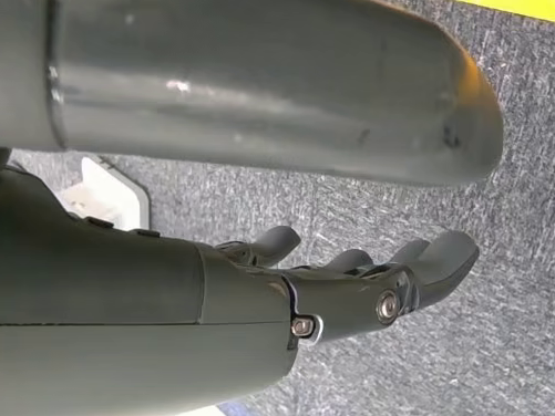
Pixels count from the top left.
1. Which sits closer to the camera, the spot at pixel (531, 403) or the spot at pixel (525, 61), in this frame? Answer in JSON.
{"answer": "spot at pixel (525, 61)"}
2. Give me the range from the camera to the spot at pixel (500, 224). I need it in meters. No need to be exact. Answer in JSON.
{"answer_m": 0.39}
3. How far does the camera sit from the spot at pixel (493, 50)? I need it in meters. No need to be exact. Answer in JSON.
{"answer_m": 0.36}
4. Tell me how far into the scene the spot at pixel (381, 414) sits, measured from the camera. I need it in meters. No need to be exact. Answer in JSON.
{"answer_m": 0.54}
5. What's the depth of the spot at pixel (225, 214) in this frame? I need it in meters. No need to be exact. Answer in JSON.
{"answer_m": 0.63}
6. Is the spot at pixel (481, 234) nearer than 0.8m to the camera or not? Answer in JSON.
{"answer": true}
